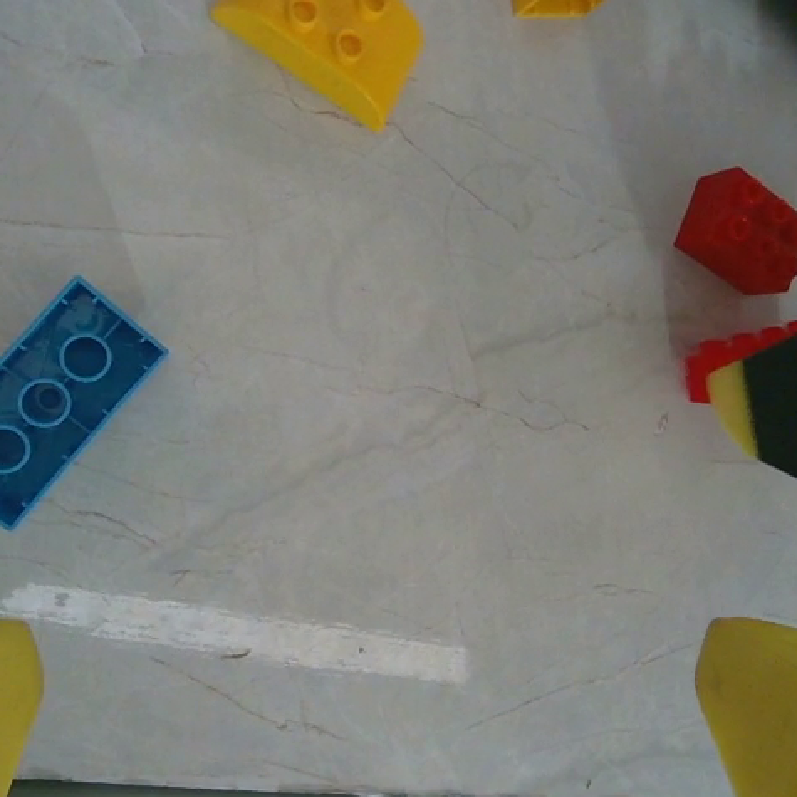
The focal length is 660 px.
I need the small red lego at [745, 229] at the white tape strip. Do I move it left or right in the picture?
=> left
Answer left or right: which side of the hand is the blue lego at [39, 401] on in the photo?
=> left
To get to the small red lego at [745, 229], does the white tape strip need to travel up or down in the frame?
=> up
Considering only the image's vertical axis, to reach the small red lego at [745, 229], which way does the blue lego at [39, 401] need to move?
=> up
